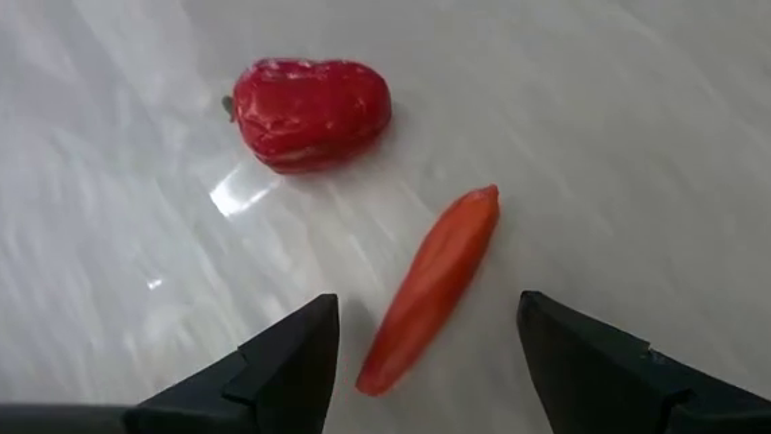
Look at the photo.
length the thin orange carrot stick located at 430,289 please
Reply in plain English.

I'd put the thin orange carrot stick located at 430,289 at 0.057 meters.

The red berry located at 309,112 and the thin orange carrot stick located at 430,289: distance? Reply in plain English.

0.051 meters

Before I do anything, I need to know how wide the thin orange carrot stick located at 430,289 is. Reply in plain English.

My estimate is 0.014 meters.

